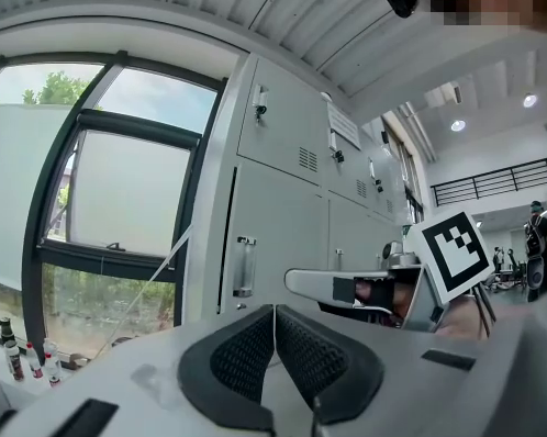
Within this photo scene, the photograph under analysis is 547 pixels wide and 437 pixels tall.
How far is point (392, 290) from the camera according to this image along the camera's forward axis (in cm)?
12.0

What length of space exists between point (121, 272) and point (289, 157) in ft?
3.279

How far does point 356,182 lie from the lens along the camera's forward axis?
59.3 cm

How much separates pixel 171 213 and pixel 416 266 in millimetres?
1124

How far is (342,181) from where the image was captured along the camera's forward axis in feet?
1.771

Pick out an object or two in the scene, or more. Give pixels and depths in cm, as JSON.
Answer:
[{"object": "handle", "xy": [242, 266], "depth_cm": 29.3}]

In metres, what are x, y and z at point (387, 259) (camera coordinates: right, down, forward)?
(0.128, 0.046, 0.164)

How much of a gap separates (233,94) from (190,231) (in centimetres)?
53.0

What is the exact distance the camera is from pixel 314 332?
0.216 feet

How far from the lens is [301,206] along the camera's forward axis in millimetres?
410

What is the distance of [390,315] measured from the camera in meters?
0.118

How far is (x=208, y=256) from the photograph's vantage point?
0.919 ft

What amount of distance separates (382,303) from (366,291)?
0.062 feet

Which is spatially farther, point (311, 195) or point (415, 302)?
point (311, 195)

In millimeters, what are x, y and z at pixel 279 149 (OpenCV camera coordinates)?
(16, -177, 411)

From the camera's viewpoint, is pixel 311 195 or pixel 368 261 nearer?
pixel 311 195

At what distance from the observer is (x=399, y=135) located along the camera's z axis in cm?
395.4

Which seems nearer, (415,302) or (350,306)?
(415,302)
